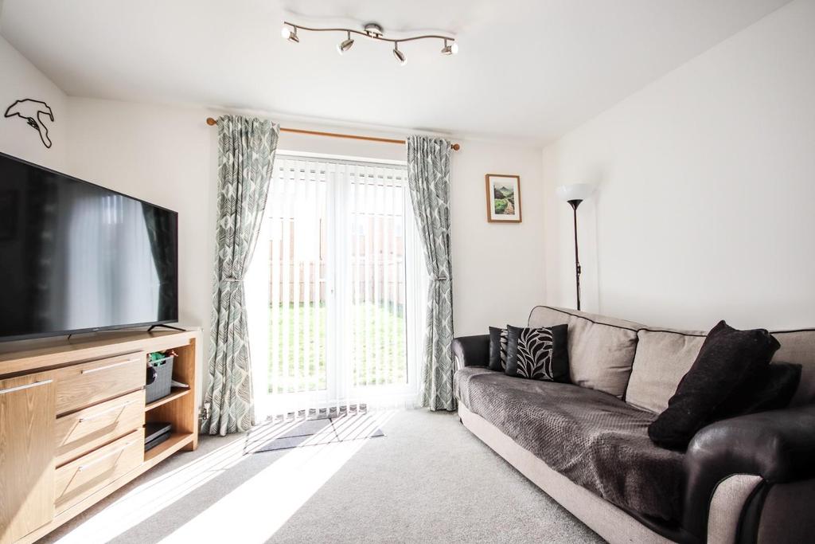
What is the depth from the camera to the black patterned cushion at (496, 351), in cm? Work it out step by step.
Edges: (498, 327), (497, 371)
Physical size parallel to the image plane ≈ 33.2 cm
Apparent size = √((498 - 497)² + (371 - 327)²) = 44 px
Focal length ≈ 370 px
Distance = focal length · physical size / apparent size = 370 · 33.2 / 44 = 279.2 cm
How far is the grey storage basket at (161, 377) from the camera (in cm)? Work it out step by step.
Edges: (151, 355), (148, 403)
Physical size parallel to the image plane ≈ 29.6 cm
Apparent size = √((151 - 148)² + (403 - 355)²) = 48 px
Distance = focal length · physical size / apparent size = 370 · 29.6 / 48 = 228.2 cm
